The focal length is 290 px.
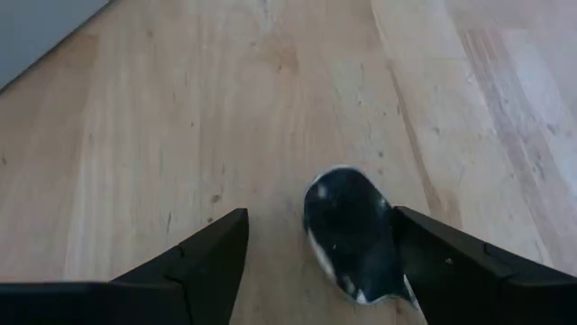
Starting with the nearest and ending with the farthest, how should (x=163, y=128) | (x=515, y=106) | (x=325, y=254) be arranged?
(x=325, y=254), (x=163, y=128), (x=515, y=106)

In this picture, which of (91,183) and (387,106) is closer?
(91,183)

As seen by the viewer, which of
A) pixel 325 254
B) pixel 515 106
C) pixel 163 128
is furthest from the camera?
pixel 515 106

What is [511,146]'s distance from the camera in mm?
136

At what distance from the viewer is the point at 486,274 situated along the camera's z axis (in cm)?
6.1

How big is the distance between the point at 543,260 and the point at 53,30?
0.224m

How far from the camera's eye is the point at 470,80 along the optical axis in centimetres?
14.7

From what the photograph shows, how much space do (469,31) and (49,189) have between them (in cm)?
21.0

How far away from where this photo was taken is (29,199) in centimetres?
10.3

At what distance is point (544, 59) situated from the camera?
15.8 centimetres

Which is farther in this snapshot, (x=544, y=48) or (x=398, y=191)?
(x=544, y=48)

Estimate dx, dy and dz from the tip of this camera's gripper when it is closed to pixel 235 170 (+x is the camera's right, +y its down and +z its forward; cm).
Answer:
(-3.2, -1.7, 0.6)

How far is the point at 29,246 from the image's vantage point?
0.098 meters

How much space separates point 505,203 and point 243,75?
12.7 centimetres

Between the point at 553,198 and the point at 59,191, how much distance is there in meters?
0.202

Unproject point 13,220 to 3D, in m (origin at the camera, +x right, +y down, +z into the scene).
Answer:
(-0.096, 0.019, 0.100)

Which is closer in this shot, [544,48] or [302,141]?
[302,141]

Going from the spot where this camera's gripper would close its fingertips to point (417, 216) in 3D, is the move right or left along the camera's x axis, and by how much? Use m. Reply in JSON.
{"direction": "right", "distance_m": 0.031}

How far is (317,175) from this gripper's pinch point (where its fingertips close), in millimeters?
17

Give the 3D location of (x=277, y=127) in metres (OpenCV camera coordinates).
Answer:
(-0.006, -0.016, 0.124)

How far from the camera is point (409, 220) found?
9.3cm

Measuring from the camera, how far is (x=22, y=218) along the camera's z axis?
0.330 ft

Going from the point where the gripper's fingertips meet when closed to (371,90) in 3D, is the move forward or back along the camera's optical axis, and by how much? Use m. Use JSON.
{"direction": "forward", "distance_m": 0.028}

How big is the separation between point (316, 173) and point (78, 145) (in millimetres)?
93

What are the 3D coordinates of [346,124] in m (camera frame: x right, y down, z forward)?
(0.025, -0.018, 0.129)

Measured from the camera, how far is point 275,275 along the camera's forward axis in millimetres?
101

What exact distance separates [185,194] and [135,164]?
23mm
